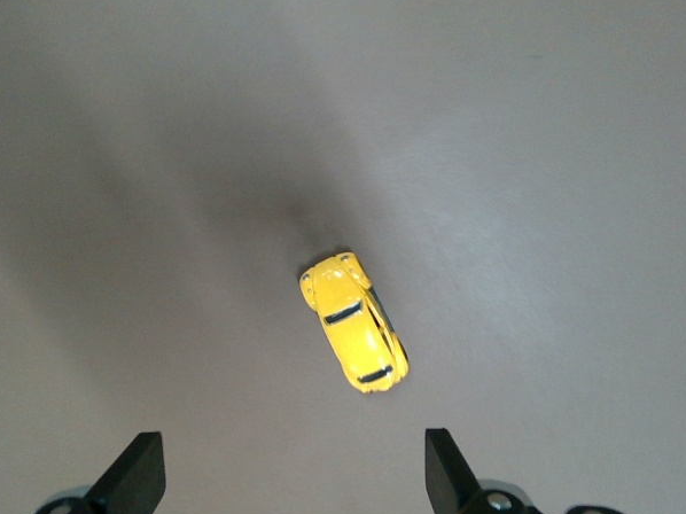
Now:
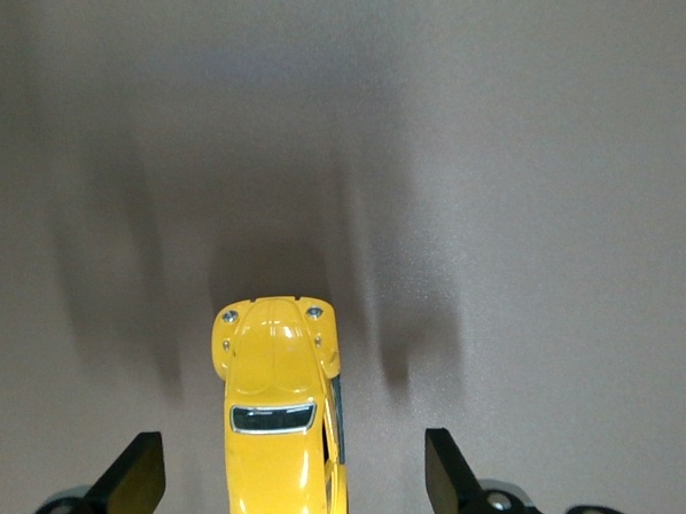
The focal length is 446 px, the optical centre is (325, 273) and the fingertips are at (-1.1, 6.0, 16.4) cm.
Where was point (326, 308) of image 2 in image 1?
[349, 254]
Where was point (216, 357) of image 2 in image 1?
[307, 299]
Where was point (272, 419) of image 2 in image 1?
[343, 314]
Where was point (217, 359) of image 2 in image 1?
[308, 300]
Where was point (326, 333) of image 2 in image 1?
[354, 265]
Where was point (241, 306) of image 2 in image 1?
[309, 271]
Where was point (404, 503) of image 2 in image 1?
[438, 345]
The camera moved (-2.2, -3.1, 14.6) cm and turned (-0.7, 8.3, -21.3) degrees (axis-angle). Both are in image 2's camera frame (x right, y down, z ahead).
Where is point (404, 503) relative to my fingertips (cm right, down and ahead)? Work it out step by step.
Same point in image 1: (438, 345)
Lens distortion: small
With the camera's turn undone = (438, 345) rotated by (0.7, -8.3, 21.3) degrees = (341, 362)
Disparity in y = 362 - 503 = -141 px
Pixels from centre = 362 - 273 = 89 px
Depth = (focal length * move down - pixels from centre * move ahead) / disparity = (446 * (-3.1) - 89 * 14.6) / (-141) = (-1382.6 - 1299.4) / (-141) = -2682 / (-141) = 19.0 cm
Right of the camera = (x - centre x) * depth / focal length = (404 - 325) * 19.0 / 446 = 3.4 cm
Down from the camera = (y - centre y) * depth / focal length = (503 - 273) * 19.0 / 446 = 9.8 cm
From the fingertips = (right, down, depth) - fingertips = (3.4, 9.8, 19.0) - (-1.1, 6.0, 16.4) = (4.5, 3.8, 2.6) cm
Would the fingertips close on that exact spot? no
